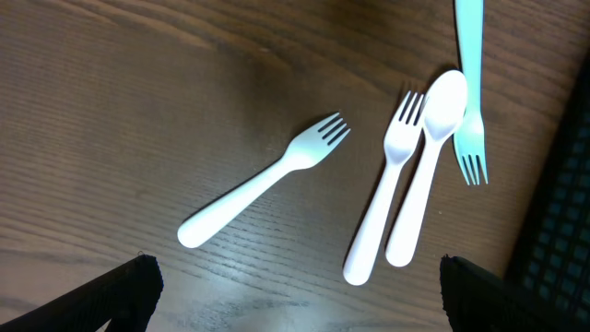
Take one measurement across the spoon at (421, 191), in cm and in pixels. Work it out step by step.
Real size ~ 16.0 cm
Endpoints: (403, 266), (453, 70)
Size in pixels = sqrt((453 - 403)**2 + (266 - 70)**2) = 202 px
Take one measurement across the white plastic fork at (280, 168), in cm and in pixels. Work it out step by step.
Real size ~ 16.0 cm
Endpoints: (181, 244), (343, 122)
Size in pixels = sqrt((343 - 181)**2 + (244 - 122)**2) = 203 px
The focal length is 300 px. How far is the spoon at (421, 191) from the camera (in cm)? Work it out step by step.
Depth = focal length * real size / size in pixels = 300 * 16.0 / 202 = 23.8 cm
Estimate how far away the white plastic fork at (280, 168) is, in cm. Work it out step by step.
Depth = focal length * real size / size in pixels = 300 * 16.0 / 203 = 23.6 cm
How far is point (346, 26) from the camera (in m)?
0.230
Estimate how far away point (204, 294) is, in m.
0.245
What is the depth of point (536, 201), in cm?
25.0
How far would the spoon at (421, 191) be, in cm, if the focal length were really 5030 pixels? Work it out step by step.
Depth = focal length * real size / size in pixels = 5030 * 16.0 / 202 = 398.4 cm
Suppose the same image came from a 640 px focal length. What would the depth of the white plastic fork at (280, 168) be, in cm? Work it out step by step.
Depth = focal length * real size / size in pixels = 640 * 16.0 / 203 = 50.4 cm
